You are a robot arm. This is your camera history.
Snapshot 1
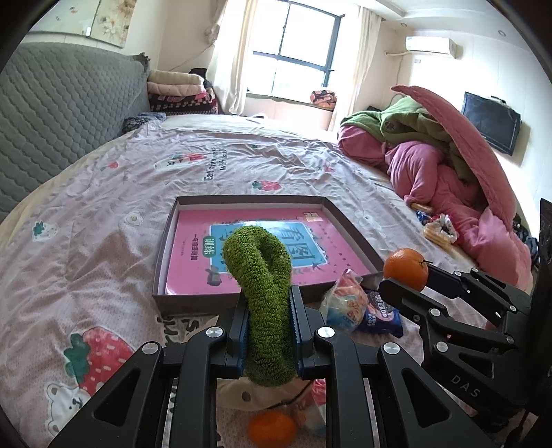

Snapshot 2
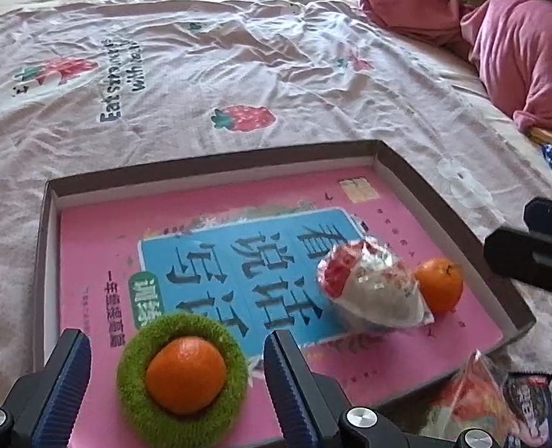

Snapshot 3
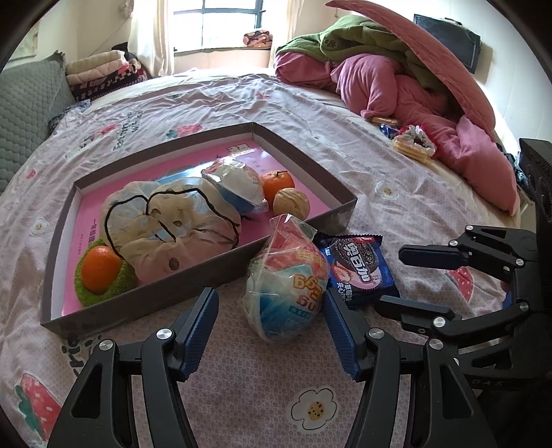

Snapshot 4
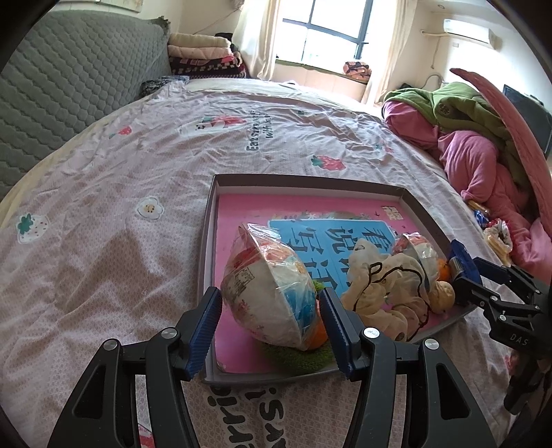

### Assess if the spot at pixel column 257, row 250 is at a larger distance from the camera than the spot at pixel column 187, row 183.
No.

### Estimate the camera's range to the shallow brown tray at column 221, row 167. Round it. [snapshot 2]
34 cm.

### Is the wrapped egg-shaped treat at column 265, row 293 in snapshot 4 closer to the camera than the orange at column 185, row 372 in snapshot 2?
Yes.

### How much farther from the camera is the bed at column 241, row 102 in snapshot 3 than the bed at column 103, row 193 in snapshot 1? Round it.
11 cm.

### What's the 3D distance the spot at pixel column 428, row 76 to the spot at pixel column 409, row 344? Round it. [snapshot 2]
48 cm.

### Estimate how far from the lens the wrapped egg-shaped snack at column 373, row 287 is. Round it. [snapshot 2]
22 cm.

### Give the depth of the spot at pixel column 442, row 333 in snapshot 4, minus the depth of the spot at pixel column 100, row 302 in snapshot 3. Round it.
5 cm.

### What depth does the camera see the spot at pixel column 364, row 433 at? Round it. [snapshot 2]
8 cm.

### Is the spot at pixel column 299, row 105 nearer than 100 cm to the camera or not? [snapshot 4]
Yes.

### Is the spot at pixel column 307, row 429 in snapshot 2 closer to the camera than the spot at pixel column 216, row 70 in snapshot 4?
Yes.

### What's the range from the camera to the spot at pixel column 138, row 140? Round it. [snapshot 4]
34 cm.

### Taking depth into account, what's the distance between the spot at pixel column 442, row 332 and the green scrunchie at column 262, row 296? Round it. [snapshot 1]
10 cm.

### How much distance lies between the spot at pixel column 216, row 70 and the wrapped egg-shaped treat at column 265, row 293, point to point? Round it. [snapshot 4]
185 cm.

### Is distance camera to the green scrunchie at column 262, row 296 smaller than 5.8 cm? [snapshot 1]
No.

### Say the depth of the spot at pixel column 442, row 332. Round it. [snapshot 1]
8 cm.

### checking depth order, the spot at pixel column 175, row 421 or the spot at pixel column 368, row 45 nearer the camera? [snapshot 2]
The spot at pixel column 175, row 421.

